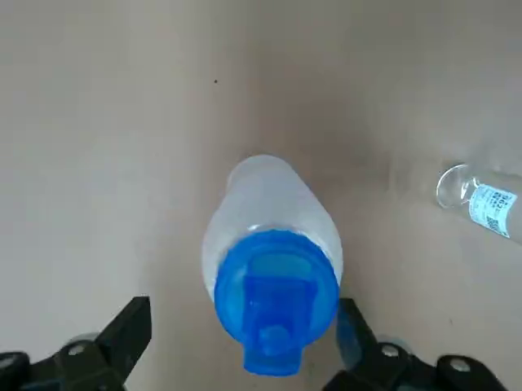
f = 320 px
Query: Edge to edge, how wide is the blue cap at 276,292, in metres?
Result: ~0.053 metres.
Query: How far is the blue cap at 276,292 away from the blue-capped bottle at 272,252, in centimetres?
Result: ~1.6 centimetres.
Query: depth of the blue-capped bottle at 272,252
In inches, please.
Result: ~5.1 inches.
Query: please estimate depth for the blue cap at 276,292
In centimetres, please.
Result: ~12.5 centimetres.
